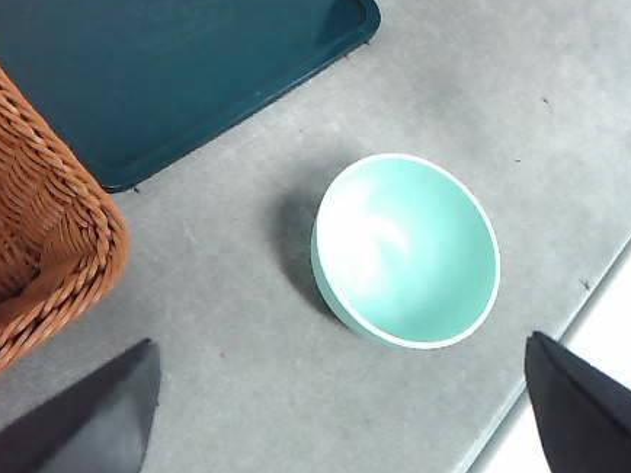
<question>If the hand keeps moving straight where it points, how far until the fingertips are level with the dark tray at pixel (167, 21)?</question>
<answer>about 0.356 metres</answer>
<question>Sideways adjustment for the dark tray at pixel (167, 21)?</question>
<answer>0.121 metres left</answer>
